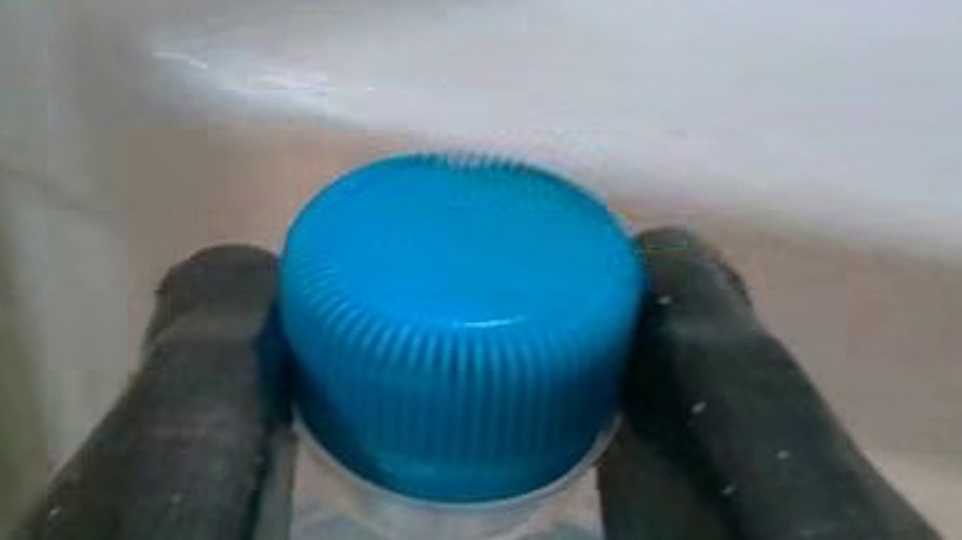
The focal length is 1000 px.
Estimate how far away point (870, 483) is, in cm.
6.4
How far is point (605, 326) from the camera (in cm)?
7.8
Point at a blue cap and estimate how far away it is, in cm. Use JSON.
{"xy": [461, 318], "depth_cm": 7.5}
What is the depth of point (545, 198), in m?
0.090
